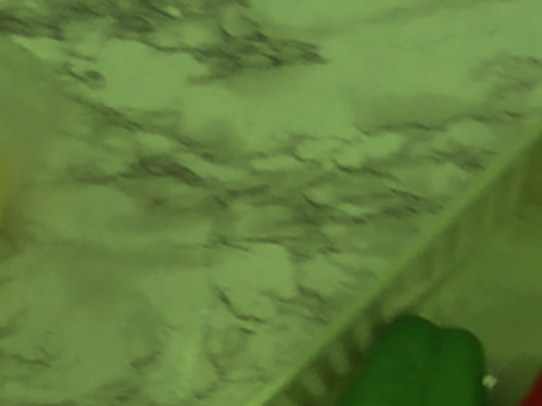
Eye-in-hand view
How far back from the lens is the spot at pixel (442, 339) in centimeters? 33.6
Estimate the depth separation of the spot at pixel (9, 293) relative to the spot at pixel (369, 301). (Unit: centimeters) 10.9
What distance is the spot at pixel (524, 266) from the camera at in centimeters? 39.1
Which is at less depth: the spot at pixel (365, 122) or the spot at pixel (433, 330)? spot at pixel (433, 330)
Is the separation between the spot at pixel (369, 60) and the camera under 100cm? yes
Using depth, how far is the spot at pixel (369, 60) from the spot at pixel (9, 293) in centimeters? 22.5
